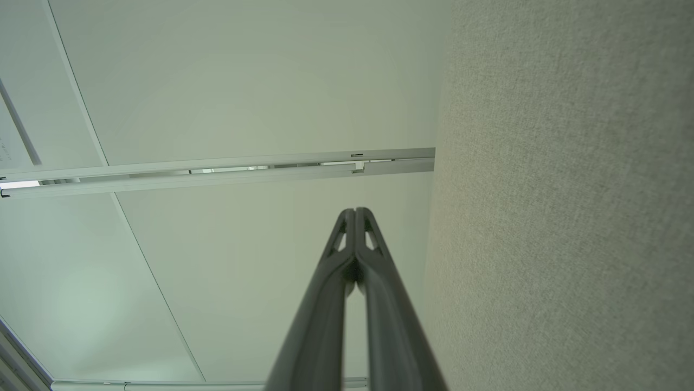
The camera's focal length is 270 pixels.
> What's the straight distance from point [514, 22] over to point [71, 197], in cm?
73.9 centimetres.
> Hey, which is nearer the camera, point [514, 22] or point [183, 86]?
Point [514, 22].
> So how far away from us is point [570, 117] in this picture, in cm?
13.6 centimetres.
